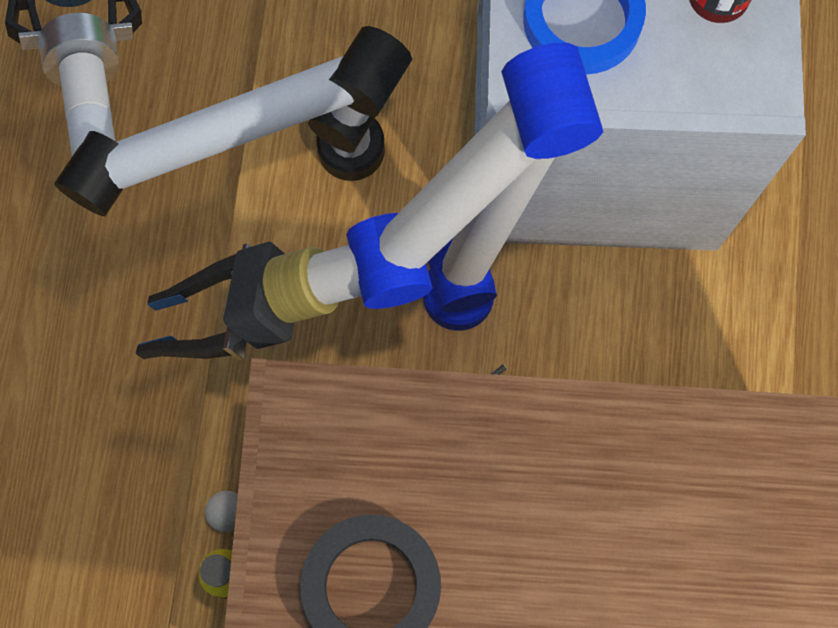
what is the distance from camera to point (30, 569) minus the distance to point (229, 249)
about 0.63 m
Under 2 m from the camera, point (683, 230)? Write 1 for yes and 0 for no.
1
Depth to the ball seen at (222, 511), please.
about 1.34 m
Give the depth of point (586, 202) relative to the camera.
about 1.31 m
Quick one: depth of point (85, 99)?
about 1.30 m
Range to point (240, 411)?
about 1.41 m
